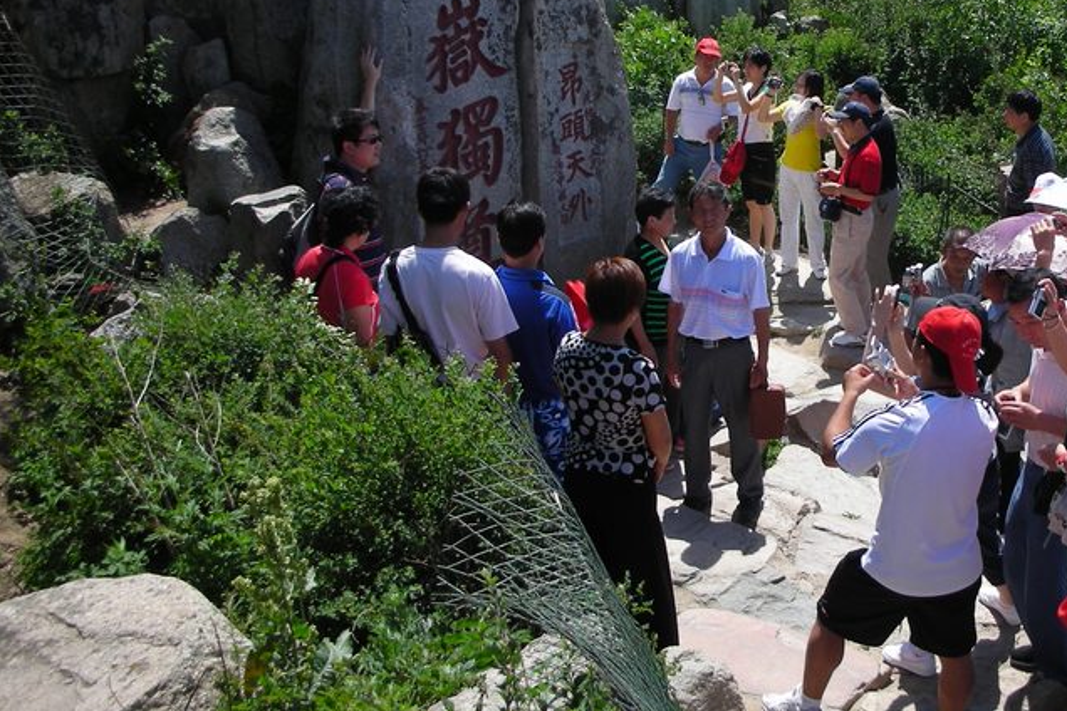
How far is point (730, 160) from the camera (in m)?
11.735
